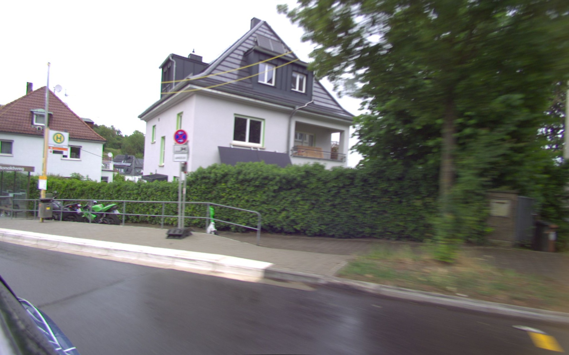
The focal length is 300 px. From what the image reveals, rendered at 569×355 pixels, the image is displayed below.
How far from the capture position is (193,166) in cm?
1239

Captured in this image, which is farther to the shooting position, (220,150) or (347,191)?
(220,150)

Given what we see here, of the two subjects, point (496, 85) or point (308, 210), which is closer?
point (496, 85)

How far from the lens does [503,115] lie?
7.14 meters

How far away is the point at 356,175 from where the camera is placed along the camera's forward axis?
31.6ft

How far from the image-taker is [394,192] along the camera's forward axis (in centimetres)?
892

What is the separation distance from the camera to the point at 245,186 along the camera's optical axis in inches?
420

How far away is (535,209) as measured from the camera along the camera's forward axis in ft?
26.4

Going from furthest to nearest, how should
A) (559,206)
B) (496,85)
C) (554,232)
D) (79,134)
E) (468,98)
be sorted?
(79,134)
(559,206)
(554,232)
(468,98)
(496,85)

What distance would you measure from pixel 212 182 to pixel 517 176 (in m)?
9.31

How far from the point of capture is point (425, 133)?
960 cm

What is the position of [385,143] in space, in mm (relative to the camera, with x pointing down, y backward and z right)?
(-1023, -9285, 3298)

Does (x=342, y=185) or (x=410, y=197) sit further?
(x=342, y=185)

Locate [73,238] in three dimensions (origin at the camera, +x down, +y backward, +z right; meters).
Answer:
(1.60, -7.89, -5.50)

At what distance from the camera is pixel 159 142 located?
17.4m

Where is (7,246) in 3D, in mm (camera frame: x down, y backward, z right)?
(1867, -8042, -7407)

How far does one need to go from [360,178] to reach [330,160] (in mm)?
7398

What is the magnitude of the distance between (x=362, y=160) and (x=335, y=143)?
320 inches

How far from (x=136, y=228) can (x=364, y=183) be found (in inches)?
361

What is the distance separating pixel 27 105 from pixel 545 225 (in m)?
38.4

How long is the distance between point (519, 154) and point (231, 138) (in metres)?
10.1

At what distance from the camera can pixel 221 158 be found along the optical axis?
12487 mm

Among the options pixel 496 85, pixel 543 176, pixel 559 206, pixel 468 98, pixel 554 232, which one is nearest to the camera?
pixel 496 85
